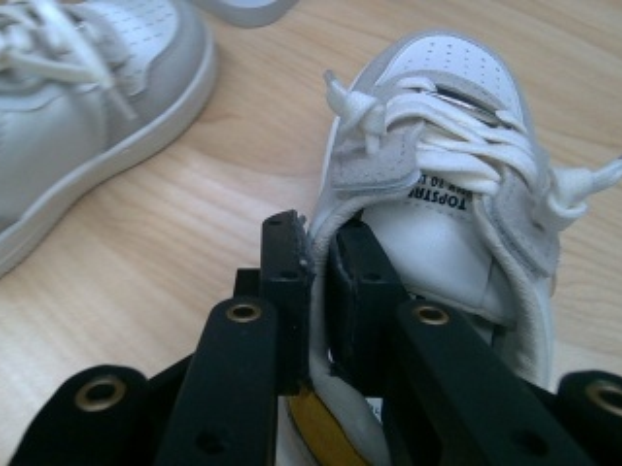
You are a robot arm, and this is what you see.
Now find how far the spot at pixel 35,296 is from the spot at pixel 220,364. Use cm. About 13.9 cm.
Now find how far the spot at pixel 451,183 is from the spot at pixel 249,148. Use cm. About 11.7 cm.
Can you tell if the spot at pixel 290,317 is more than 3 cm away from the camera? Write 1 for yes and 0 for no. 1
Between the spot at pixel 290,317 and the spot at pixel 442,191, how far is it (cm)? About 4.7 cm.
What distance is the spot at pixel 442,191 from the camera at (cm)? About 10.0 cm.
